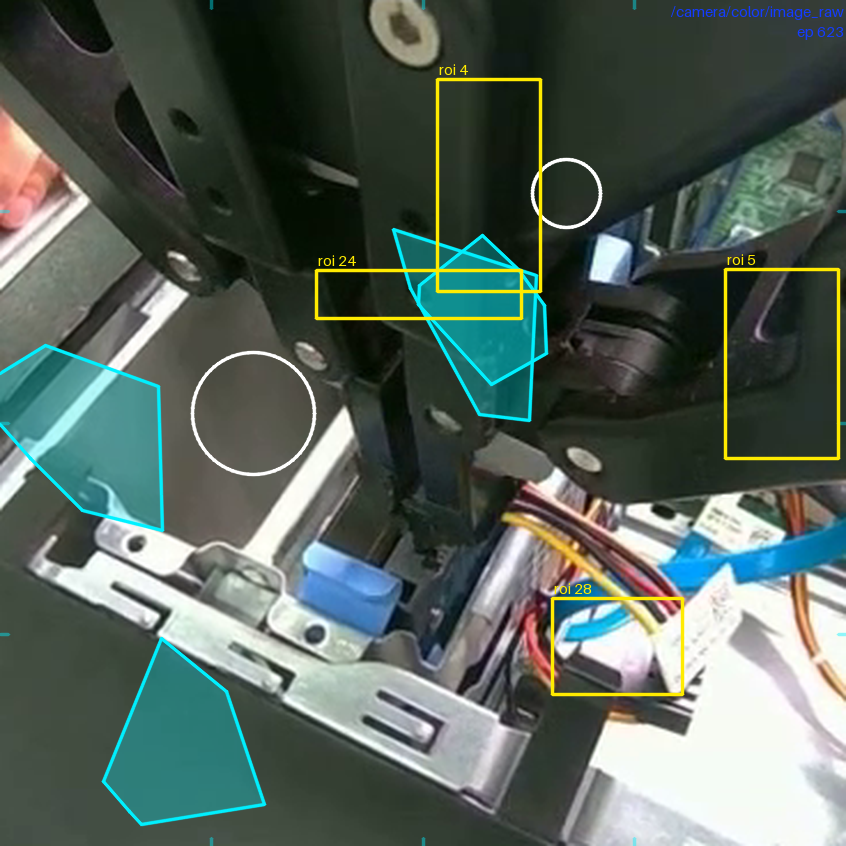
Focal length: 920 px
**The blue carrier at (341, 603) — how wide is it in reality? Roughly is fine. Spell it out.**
one centimetre

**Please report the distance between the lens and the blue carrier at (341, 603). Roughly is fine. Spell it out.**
fifteen centimetres

